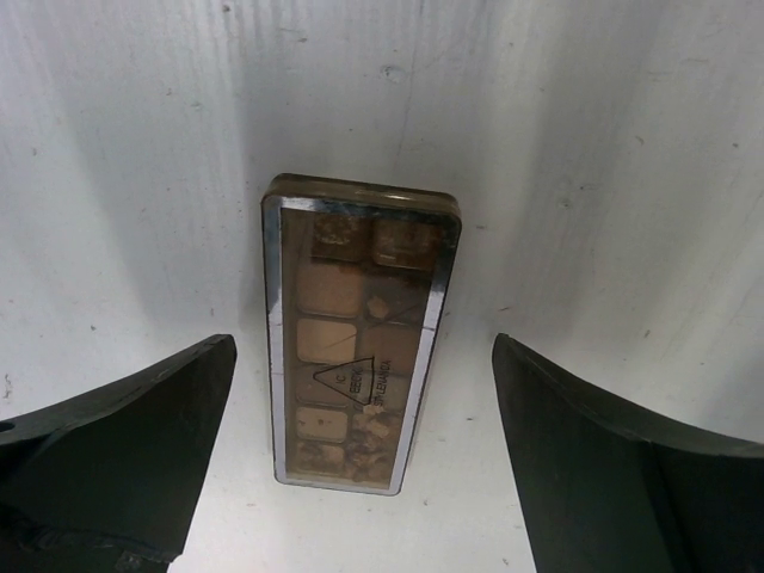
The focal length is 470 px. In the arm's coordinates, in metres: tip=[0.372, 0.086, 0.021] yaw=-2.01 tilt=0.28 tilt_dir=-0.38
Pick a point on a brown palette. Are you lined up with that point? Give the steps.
Brown palette: pixel (359, 334)
Going straight down, the gripper lands at: (362, 345)
Offset right in the picture: about -0.001 m
Offset up in the picture: about 0.006 m
Picture right, in the arm's axes = (cos(yaw), sin(yaw)) = (cos(-2.01), sin(-2.01)) = (-0.425, -0.905)
Picture up, in the arm's axes = (-sin(yaw), cos(yaw)) = (0.905, -0.425)
Move = offset right * picture right + offset up * picture up = -0.001 * (-0.425, -0.905) + 0.006 * (0.905, -0.425) = (0.006, -0.002) m
Target = tip + move = (0.372, 0.086) + (0.006, -0.002) = (0.378, 0.084) m
Distance to move = sqrt(0.006^2 + (-0.002)^2) = 0.006 m
Lined up (within 0.02 m)? 0.006 < 0.02, so yes
